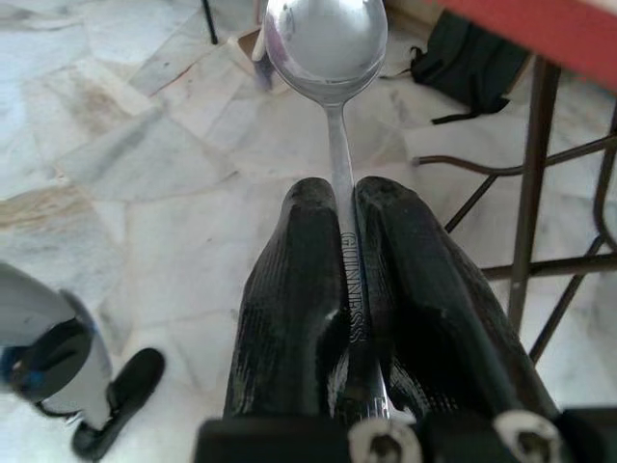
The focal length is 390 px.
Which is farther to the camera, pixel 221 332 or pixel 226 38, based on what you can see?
pixel 226 38

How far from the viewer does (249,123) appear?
1114mm

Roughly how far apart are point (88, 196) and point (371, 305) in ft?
3.370

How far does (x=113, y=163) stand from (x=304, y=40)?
1014mm

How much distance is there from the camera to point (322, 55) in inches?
4.80

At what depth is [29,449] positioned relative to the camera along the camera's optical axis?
647mm

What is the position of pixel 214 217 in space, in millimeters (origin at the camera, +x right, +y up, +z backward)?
(-225, 21, -932)

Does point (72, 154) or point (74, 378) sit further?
point (72, 154)

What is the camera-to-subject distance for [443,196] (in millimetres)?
1021

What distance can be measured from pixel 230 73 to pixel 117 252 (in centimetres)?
67.9

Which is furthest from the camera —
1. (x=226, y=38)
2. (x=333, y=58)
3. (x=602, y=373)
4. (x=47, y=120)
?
(x=226, y=38)

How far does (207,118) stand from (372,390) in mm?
1137

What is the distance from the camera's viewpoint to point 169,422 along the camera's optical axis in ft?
2.248

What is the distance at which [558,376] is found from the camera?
806mm

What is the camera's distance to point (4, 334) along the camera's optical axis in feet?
1.101

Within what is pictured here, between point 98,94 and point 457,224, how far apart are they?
106.5 cm

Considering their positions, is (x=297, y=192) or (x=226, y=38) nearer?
(x=297, y=192)

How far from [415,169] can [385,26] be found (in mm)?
988

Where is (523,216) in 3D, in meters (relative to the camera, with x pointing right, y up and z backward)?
(0.285, 0.013, -0.513)

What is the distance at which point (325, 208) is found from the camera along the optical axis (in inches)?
2.84

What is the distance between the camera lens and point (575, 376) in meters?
0.810

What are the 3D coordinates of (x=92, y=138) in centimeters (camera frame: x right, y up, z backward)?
(-58.0, 23.4, -103.6)

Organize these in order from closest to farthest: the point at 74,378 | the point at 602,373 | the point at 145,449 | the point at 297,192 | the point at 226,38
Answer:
the point at 297,192 < the point at 74,378 < the point at 145,449 < the point at 602,373 < the point at 226,38
